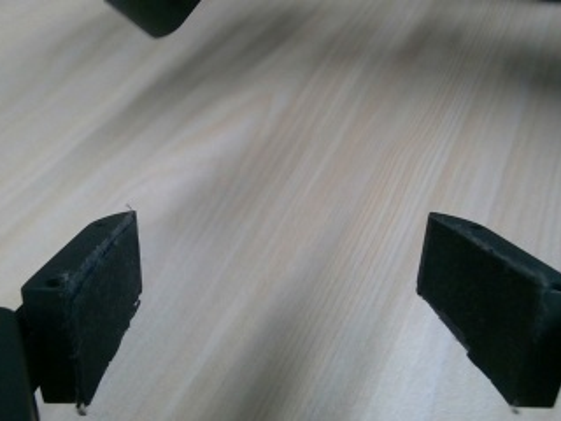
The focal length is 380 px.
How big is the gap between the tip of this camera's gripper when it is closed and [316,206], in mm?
72

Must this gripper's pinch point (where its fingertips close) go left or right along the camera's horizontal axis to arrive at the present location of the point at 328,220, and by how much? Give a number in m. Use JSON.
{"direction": "right", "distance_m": 0.023}

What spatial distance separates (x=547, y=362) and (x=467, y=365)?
9.2cm

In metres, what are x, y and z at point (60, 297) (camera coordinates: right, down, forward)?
(-0.036, 0.014, 0.059)

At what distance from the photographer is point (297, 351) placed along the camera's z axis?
14.8 cm

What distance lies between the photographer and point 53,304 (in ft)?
0.19

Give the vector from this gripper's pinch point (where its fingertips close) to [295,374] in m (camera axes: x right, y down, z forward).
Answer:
(0.006, 0.054, 0.029)

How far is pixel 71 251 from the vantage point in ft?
0.23

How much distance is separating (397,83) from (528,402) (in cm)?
20.1

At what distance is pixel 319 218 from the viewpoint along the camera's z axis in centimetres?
18.0

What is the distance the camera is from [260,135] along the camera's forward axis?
204 mm

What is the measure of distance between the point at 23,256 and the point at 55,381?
0.384 feet

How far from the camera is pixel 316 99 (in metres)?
0.22

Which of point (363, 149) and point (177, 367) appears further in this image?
point (363, 149)

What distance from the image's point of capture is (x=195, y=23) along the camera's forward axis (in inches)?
9.93

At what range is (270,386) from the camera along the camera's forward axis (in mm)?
140

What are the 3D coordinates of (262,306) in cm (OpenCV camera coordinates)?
(-0.8, 3.9, 15.5)

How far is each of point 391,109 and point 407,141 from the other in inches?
0.96

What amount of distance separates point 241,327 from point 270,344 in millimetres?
13

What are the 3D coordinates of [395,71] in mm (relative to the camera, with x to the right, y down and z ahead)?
(71, -87, 244)

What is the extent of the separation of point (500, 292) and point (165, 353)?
11.5 cm

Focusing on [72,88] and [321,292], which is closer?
[321,292]

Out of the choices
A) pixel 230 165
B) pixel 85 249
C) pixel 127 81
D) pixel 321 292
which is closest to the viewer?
pixel 85 249

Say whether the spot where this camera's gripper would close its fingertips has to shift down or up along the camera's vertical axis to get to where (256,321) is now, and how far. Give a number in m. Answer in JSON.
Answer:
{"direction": "down", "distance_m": 0.037}

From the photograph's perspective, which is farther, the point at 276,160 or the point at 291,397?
the point at 276,160

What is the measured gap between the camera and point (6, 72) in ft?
0.69

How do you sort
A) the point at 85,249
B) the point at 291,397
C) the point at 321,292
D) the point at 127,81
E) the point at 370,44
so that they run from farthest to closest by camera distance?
the point at 370,44 → the point at 127,81 → the point at 321,292 → the point at 291,397 → the point at 85,249
